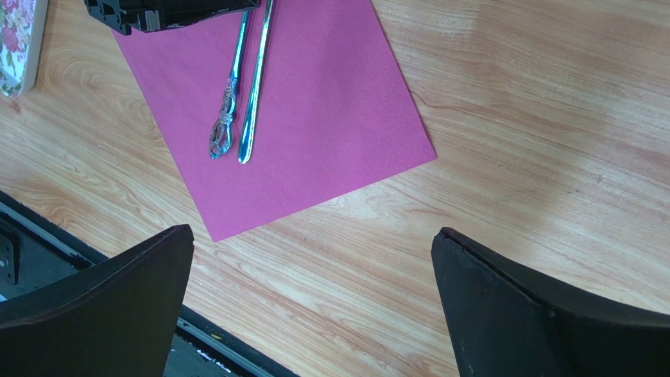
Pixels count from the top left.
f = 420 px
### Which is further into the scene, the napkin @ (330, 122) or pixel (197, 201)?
Pixel (197, 201)

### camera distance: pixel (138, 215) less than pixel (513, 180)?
No

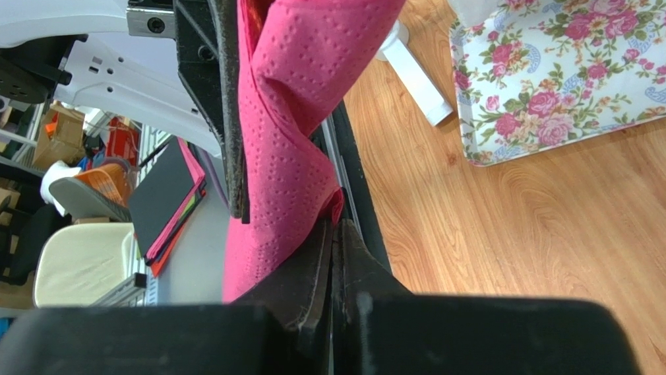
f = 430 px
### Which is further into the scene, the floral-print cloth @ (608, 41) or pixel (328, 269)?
The floral-print cloth @ (608, 41)

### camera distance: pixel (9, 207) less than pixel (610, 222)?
No

